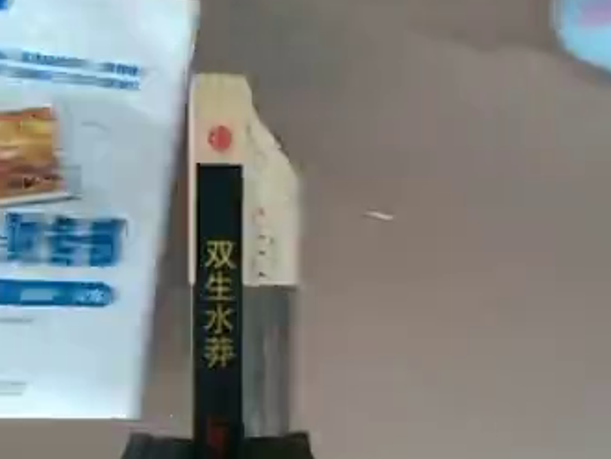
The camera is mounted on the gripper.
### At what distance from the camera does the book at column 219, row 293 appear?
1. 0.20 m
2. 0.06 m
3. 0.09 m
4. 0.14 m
4.

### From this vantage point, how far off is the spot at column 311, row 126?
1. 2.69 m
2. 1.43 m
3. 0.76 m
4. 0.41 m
4.

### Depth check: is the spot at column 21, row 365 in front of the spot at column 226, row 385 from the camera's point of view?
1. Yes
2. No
2.

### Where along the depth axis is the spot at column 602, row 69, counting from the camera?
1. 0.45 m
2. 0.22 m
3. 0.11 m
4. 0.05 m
1.

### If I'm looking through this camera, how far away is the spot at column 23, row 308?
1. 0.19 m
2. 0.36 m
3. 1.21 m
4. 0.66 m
2.

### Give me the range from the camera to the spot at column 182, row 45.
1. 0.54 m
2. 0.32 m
2.

